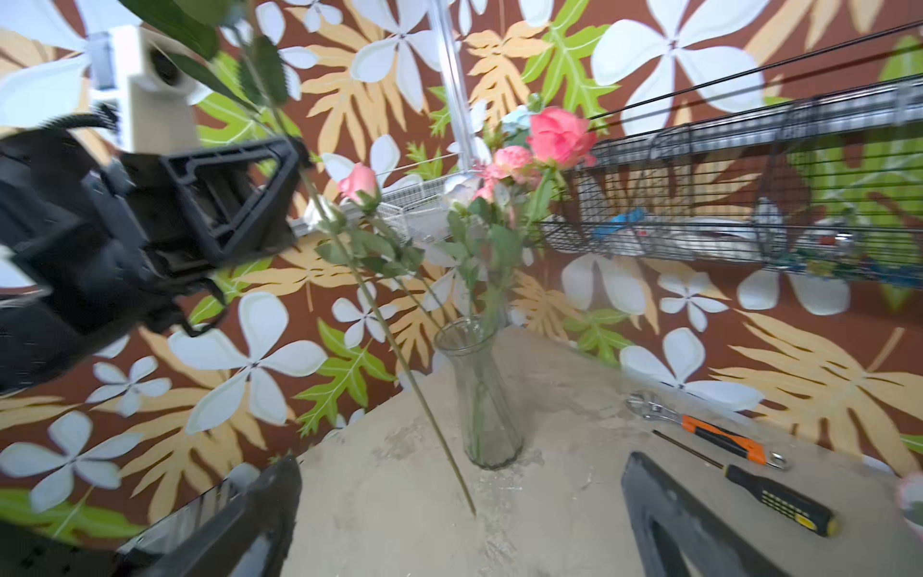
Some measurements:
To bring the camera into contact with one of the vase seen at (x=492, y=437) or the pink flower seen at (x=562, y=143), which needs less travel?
The pink flower.
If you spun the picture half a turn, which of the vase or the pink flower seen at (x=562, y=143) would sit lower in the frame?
The pink flower.
